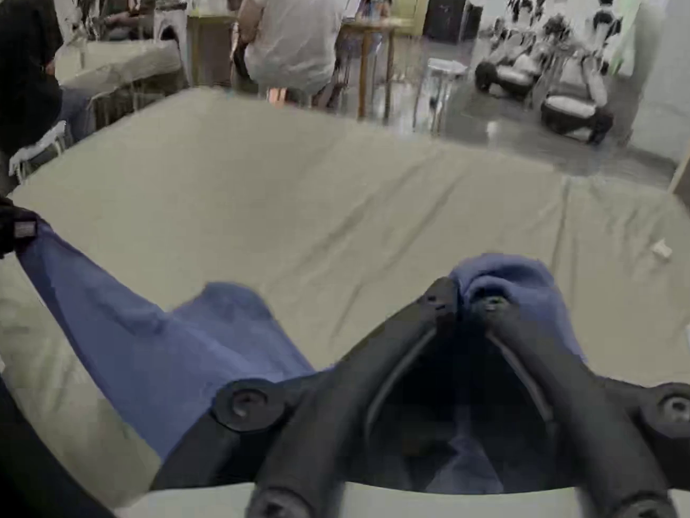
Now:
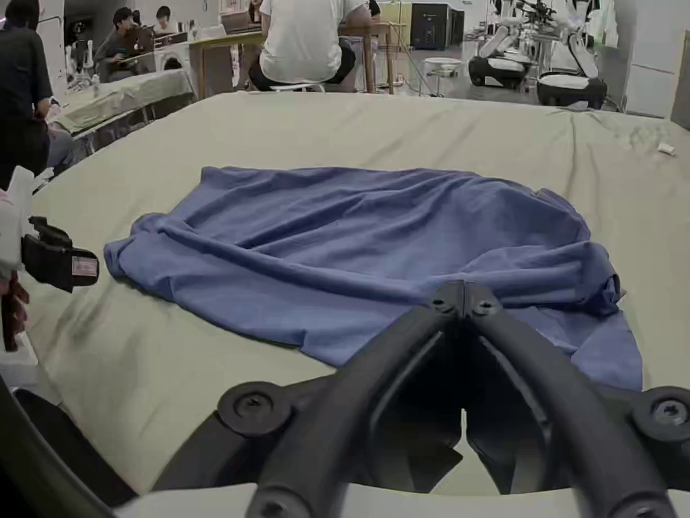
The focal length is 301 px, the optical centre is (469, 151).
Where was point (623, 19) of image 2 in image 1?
[642, 46]
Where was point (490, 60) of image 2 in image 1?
[499, 67]
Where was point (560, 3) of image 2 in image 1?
[580, 22]
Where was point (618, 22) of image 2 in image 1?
[637, 49]
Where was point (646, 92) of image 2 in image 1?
[653, 128]
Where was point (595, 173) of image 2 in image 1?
[572, 294]
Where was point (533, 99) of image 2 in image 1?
[536, 117]
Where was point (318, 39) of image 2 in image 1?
[309, 37]
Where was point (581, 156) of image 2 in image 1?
[563, 261]
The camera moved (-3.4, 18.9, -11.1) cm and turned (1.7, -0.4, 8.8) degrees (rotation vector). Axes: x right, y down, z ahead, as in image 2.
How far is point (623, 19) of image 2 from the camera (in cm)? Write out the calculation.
In image 1: (642, 46)
Lens distortion: too large to triangulate
Depth by eye: about 291.7 cm
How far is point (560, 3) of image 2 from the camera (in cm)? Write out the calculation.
In image 1: (580, 22)
Lens distortion: too large to triangulate
Depth by eye: about 520.5 cm
